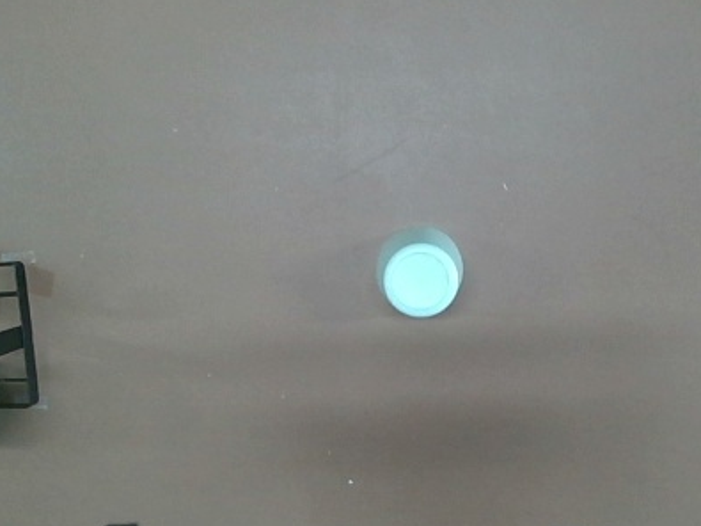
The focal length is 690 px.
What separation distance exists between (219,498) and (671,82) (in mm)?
545

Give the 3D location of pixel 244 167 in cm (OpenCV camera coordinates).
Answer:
(-9.1, -8.2, 60.7)

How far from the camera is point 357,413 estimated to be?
0.618 metres

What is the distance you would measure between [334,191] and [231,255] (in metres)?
0.107

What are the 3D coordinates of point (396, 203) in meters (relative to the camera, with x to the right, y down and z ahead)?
(0.041, -0.051, 0.598)

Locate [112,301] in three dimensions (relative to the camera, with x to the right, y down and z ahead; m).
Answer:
(-0.211, 0.035, 0.628)

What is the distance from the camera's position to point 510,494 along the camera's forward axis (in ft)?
2.010

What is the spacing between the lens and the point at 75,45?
609 mm

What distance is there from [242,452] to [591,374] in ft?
1.066

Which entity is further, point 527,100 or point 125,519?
point 125,519

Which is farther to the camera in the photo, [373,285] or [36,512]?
[36,512]

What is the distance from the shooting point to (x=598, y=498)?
606mm

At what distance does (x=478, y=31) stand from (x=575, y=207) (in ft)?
0.559

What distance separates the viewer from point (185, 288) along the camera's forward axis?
621mm

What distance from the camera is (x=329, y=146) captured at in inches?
23.57

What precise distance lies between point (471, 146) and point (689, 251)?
211mm

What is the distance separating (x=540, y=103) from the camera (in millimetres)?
580

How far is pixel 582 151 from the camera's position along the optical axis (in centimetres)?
58.0

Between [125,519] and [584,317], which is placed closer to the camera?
[584,317]

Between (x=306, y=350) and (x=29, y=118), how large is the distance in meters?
0.314

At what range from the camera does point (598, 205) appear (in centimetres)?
58.3
